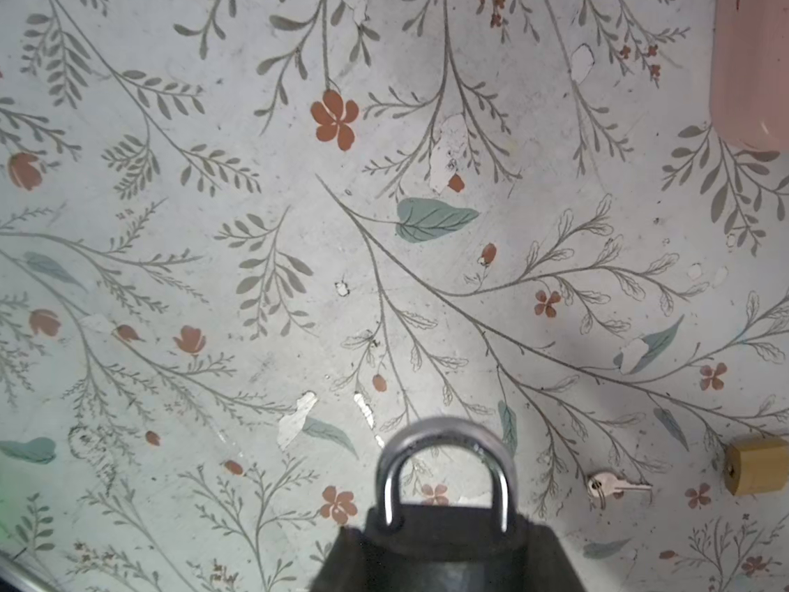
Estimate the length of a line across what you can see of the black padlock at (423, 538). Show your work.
Physical size: about 3.0 cm
Opposite edges: (363, 534), (525, 546)
Size in pixels = sqrt((525 - 363)^2 + (546 - 534)^2) = 162 px
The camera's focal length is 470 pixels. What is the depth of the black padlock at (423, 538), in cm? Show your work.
Distance = focal length * physical size / size in pixels = 470 * 3.0 / 162 = 8.7 cm
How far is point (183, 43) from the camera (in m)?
0.165
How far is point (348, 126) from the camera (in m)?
0.175
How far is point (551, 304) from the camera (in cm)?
20.1
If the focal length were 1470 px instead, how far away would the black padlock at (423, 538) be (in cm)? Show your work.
Distance = focal length * physical size / size in pixels = 1470 * 3.0 / 162 = 27.2 cm
